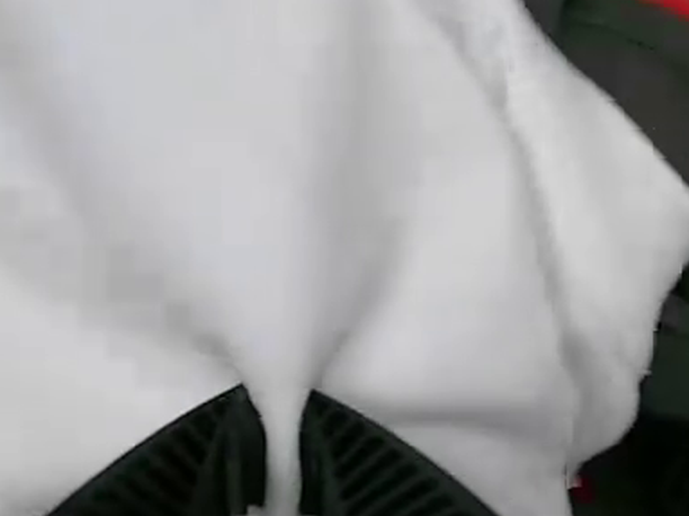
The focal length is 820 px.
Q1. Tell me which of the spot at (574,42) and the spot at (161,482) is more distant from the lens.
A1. the spot at (574,42)

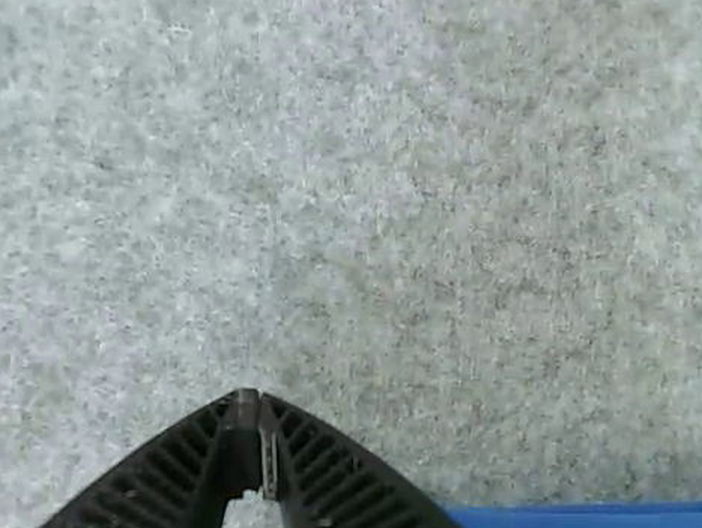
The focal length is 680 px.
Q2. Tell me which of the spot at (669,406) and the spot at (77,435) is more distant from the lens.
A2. the spot at (669,406)

